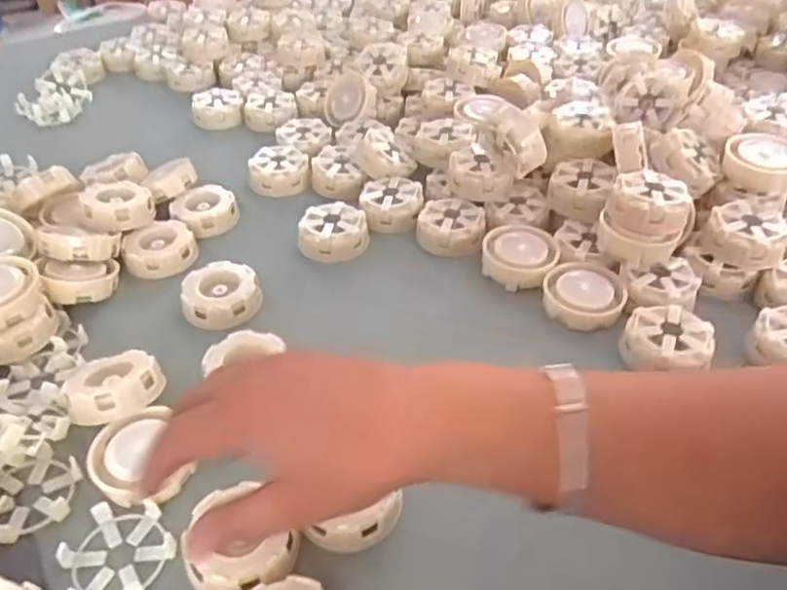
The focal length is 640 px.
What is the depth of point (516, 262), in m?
0.535
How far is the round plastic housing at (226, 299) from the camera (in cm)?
52.1
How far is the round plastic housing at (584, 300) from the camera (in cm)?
51.3
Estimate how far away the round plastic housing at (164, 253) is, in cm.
56.1
